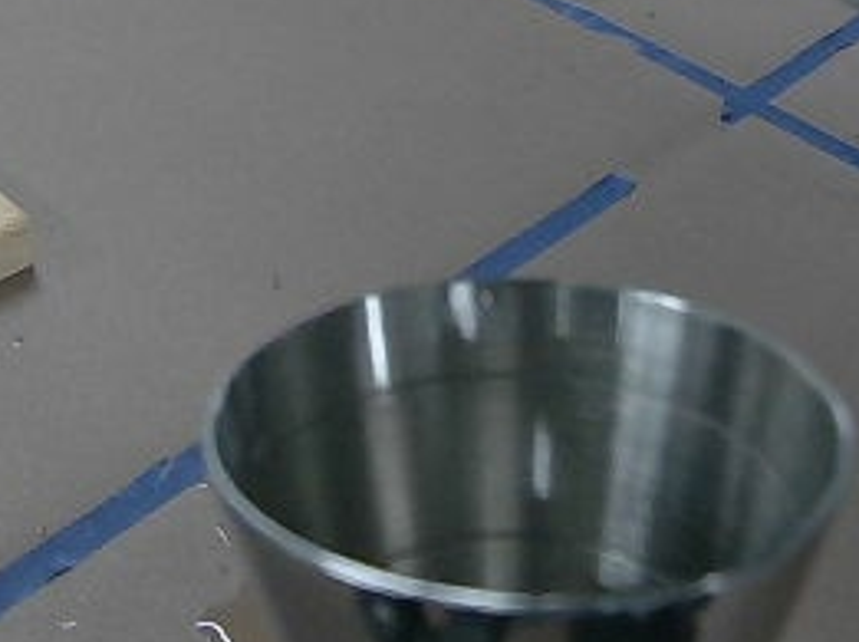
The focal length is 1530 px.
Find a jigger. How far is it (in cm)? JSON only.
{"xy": [534, 508], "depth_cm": 15.9}
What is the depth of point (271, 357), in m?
0.146
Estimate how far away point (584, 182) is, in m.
0.489
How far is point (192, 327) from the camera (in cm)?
41.9
